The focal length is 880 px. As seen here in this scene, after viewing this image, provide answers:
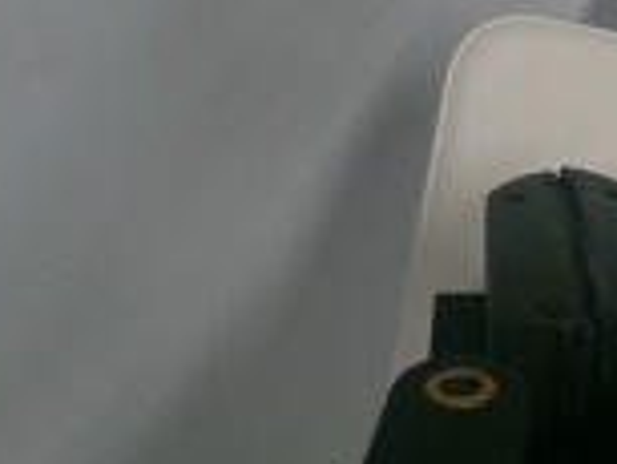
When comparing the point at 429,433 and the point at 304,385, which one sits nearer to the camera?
the point at 429,433

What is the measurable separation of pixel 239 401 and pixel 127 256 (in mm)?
30

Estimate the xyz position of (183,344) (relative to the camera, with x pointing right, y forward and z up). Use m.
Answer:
(-0.019, 0.145, -0.018)

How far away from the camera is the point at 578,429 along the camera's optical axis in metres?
0.08

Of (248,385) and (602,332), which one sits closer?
(602,332)

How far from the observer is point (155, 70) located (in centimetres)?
15.7

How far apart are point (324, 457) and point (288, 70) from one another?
0.07m

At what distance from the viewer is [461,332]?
0.09 m

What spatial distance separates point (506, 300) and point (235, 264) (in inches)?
2.94

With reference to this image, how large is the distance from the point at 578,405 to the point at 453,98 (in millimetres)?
57

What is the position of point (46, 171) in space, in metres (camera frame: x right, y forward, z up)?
(-0.042, 0.154, 0.010)

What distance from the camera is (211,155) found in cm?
15.3

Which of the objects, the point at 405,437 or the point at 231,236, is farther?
the point at 231,236

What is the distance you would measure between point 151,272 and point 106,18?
0.153 ft

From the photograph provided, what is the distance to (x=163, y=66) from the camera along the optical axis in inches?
6.19

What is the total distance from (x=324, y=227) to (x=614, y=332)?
0.08m

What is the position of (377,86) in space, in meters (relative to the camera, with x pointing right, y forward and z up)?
(0.012, 0.154, 0.026)

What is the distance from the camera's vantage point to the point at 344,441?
139 millimetres

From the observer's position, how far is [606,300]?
0.07 m

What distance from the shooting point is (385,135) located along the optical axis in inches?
5.97

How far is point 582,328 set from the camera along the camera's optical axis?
0.244 ft
